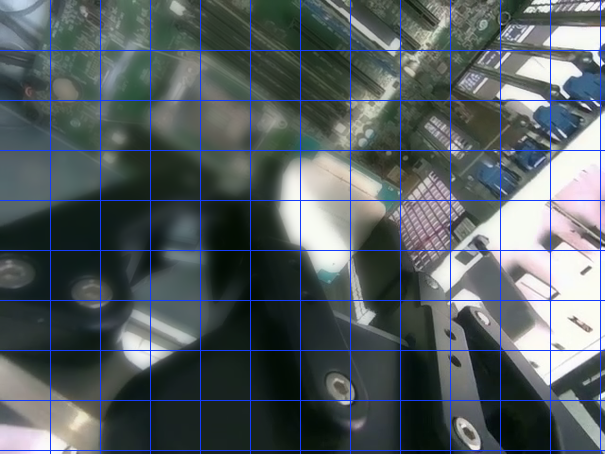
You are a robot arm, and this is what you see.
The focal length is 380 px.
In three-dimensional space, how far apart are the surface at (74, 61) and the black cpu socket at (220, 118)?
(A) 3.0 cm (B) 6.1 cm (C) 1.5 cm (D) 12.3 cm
(D) 12.3 cm
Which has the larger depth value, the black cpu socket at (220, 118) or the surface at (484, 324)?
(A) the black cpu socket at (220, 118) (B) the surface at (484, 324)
(A) the black cpu socket at (220, 118)
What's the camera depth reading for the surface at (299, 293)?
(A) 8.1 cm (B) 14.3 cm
(A) 8.1 cm
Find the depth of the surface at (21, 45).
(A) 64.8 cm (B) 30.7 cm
(B) 30.7 cm
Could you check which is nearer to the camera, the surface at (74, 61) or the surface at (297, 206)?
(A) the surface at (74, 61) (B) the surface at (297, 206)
(B) the surface at (297, 206)
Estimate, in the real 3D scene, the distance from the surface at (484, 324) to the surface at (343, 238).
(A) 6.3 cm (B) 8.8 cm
(A) 6.3 cm
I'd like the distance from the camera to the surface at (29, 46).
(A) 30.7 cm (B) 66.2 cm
(A) 30.7 cm
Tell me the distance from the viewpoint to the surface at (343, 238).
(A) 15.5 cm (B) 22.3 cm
(A) 15.5 cm
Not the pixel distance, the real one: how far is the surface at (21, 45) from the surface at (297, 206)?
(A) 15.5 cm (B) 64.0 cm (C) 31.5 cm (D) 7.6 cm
(C) 31.5 cm
